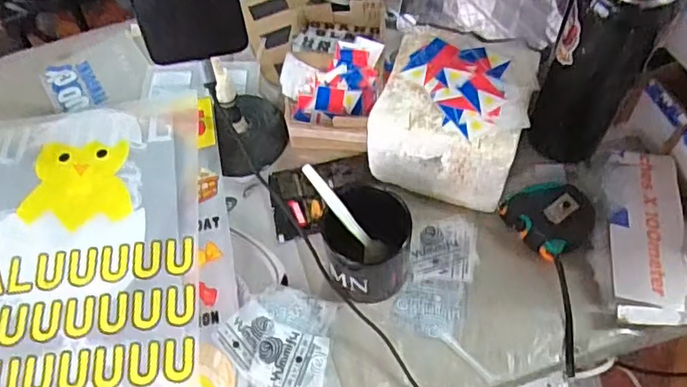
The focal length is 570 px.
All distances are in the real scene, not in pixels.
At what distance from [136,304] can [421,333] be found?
0.275 meters

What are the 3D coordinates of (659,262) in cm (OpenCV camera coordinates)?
(30.1, 6.6, 54.5)

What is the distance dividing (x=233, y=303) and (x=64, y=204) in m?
0.208

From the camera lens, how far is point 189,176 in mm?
615

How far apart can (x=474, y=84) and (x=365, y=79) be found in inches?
5.96

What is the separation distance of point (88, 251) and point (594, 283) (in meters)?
0.502

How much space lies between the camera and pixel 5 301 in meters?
0.554

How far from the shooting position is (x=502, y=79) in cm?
54.8

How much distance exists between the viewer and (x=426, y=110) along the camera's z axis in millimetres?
538

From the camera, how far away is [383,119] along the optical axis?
0.541 meters

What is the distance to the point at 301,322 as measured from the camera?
21.66 inches

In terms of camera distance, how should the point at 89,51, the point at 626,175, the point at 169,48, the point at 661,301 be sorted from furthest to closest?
the point at 89,51 → the point at 626,175 → the point at 661,301 → the point at 169,48

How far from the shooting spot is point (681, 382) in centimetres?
124.9

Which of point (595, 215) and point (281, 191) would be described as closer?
point (595, 215)

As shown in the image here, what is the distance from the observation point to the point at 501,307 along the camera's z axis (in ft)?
1.830

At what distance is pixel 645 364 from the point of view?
1.300 meters

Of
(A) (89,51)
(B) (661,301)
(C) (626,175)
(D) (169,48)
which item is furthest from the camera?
(A) (89,51)

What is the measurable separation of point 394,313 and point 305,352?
96mm

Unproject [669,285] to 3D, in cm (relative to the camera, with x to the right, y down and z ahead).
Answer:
(30.4, 8.6, 53.4)

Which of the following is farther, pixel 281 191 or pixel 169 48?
pixel 281 191

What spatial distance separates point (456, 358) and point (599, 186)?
0.761 feet

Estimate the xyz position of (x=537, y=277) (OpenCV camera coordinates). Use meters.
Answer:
(0.192, 0.083, 0.567)

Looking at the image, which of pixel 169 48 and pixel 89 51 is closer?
pixel 169 48
